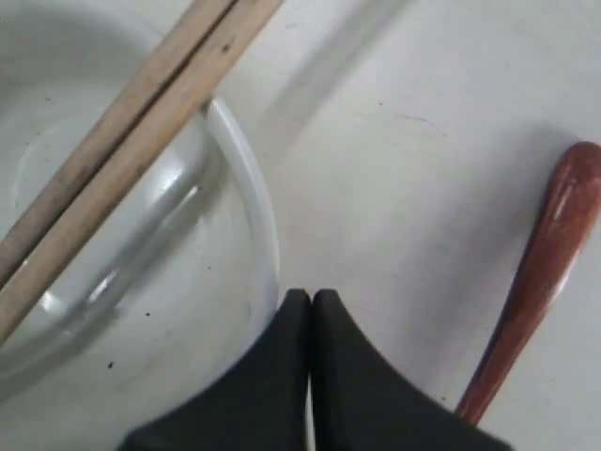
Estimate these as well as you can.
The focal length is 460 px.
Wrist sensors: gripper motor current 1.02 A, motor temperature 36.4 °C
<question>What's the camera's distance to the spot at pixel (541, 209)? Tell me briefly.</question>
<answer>Maybe 147 mm.</answer>
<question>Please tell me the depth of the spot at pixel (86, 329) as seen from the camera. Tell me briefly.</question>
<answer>Its depth is about 164 mm.</answer>
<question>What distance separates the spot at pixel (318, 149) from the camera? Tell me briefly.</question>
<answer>That's 151 mm.</answer>
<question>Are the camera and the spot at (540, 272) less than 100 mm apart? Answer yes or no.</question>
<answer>no</answer>
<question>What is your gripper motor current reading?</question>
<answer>1.02 A</answer>
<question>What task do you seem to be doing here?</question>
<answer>It looks like handling utensils around a bowl, perhaps picking one up or putting one in, though a single photo can't confirm it.</answer>
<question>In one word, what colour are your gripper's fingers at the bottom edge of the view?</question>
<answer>Black</answer>
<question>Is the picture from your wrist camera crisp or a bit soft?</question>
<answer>The picture is a bit soft and blurry.</answer>
